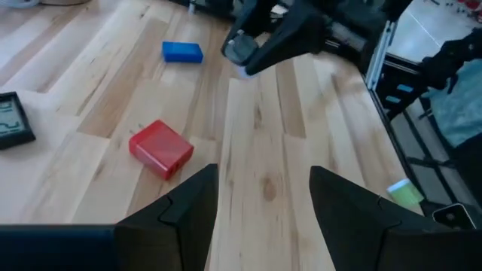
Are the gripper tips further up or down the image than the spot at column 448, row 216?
Up
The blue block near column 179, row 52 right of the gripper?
No
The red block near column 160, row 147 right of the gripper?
No
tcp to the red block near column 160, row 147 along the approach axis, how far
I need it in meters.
0.152 m
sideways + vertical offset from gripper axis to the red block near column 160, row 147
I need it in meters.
0.102 m left and 0.047 m down
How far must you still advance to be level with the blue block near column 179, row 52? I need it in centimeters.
32.6 cm
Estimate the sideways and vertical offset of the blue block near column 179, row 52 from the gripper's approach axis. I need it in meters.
0.115 m left and 0.050 m up
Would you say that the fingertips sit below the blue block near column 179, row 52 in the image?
Yes
